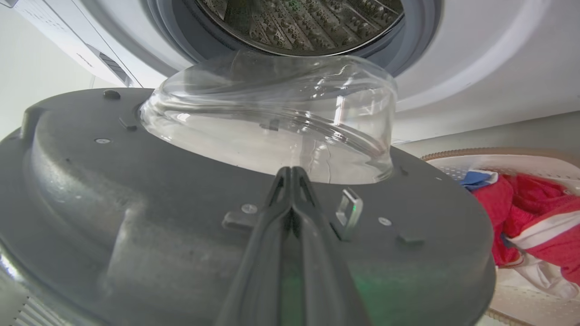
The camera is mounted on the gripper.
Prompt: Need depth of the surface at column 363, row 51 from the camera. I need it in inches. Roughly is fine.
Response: around 14 inches

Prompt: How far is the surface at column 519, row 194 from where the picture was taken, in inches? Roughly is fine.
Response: around 15 inches

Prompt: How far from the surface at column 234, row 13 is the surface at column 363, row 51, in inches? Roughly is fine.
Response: around 10 inches

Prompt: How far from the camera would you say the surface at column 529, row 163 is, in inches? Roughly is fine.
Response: around 13 inches

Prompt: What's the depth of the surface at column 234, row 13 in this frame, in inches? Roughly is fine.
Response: around 17 inches

